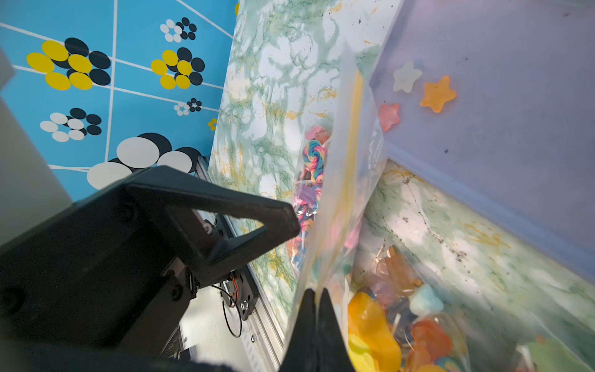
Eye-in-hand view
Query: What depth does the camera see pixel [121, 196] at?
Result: Looks like 9.4 cm.
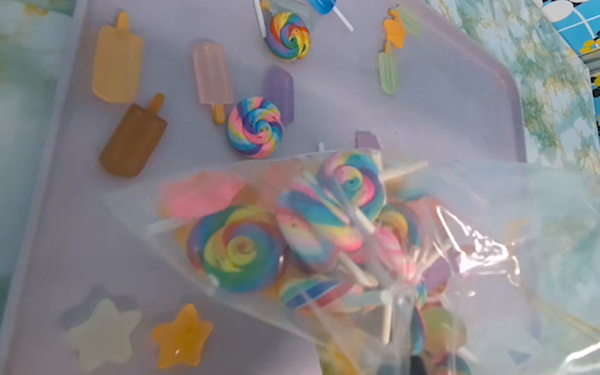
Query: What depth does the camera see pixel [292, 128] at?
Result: Looks like 22.6 cm.
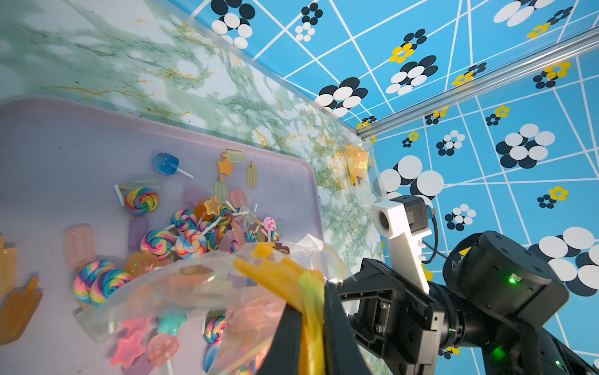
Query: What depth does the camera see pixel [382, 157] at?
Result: Looks like 79.7 cm.
